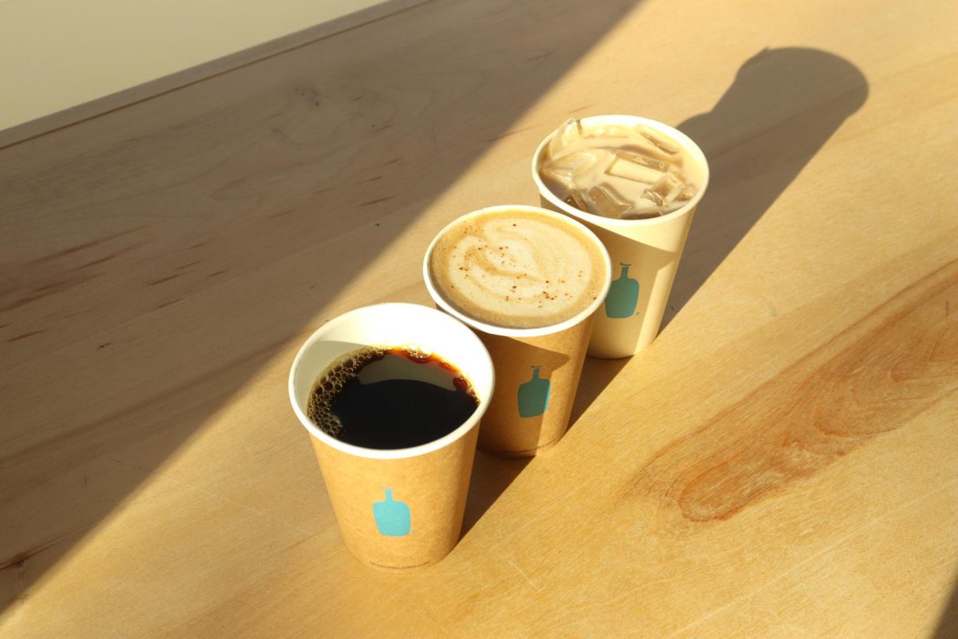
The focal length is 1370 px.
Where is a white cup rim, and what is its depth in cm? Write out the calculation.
Position in the image: (392, 451)
Endpoints: (288, 386), (493, 384)
Size in the image = sqrt((493 - 288)^2 + (386 - 384)^2) = 205 px
Real size: about 8.7 cm
Distance = focal length * real size / size in the image = 1370 * 8.7 / 205 = 58.1 cm
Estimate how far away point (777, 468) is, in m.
0.690
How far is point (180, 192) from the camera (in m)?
0.824
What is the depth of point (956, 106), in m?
0.915
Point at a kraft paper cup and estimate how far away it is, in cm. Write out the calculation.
Position in the image: (404, 478)
Endpoints: (389, 303), (402, 570)
Size in the image = sqrt((402 - 389)^2 + (570 - 303)^2) = 267 px
Real size: about 12.0 cm
Distance = focal length * real size / size in the image = 1370 * 12.0 / 267 = 61.6 cm
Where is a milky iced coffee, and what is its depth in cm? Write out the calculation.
Position in the image: (627, 212)
Endpoints: (611, 115), (643, 347)
Size in the image = sqrt((643 - 611)^2 + (347 - 115)^2) = 234 px
Real size: about 12.2 cm
Distance = focal length * real size / size in the image = 1370 * 12.2 / 234 = 71.4 cm
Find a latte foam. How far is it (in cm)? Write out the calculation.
Position in the image: (516, 269)
Endpoints: (430, 262), (604, 275)
Size in the image = sqrt((604 - 430)^2 + (275 - 262)^2) = 174 px
Real size: about 8.3 cm
Distance = focal length * real size / size in the image = 1370 * 8.3 / 174 = 65.4 cm
